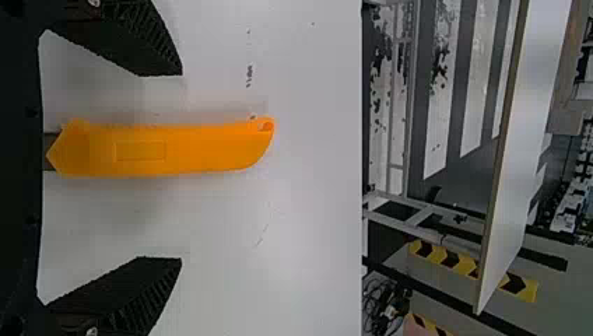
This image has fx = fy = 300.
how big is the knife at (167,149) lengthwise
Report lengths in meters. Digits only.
0.122
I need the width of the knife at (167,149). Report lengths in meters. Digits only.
0.028
